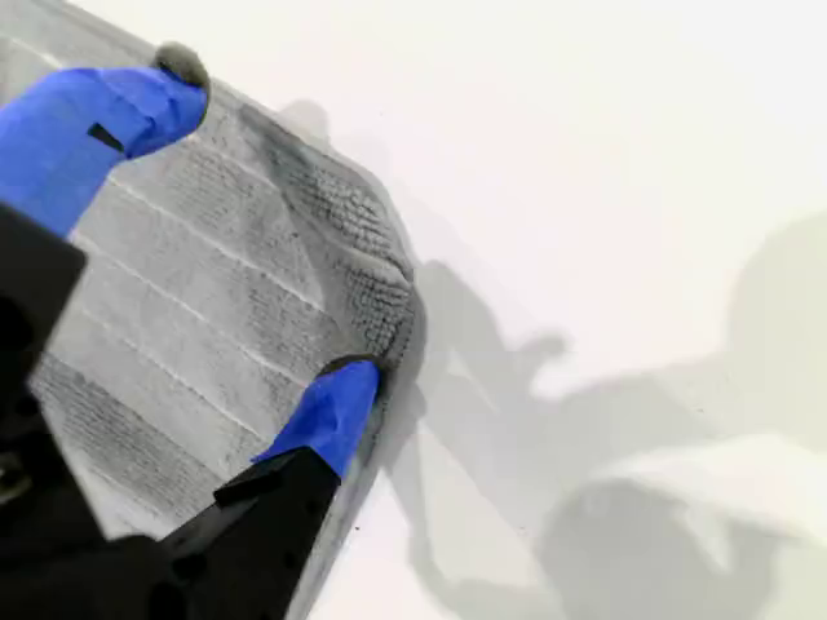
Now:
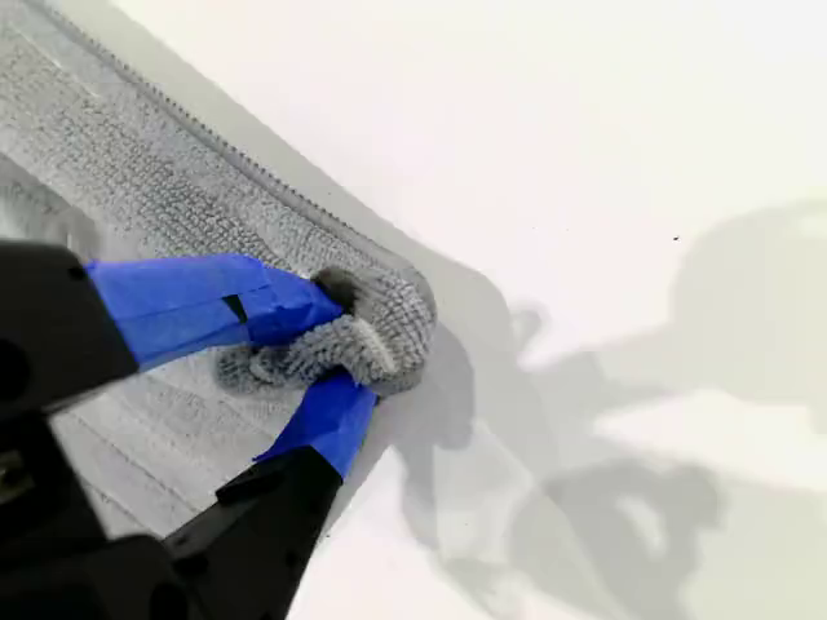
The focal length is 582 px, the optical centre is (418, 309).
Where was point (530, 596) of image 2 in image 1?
out of view
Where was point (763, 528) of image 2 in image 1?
out of view
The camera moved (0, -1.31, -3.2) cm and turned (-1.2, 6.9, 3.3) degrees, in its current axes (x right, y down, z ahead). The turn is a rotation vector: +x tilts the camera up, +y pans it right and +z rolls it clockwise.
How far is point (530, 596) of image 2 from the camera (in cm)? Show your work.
In image 1: out of view, so can't triangulate
Depth by eye: about 18.3 cm
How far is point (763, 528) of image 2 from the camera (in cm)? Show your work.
In image 1: out of view, so can't triangulate
Depth by eye: about 15.8 cm
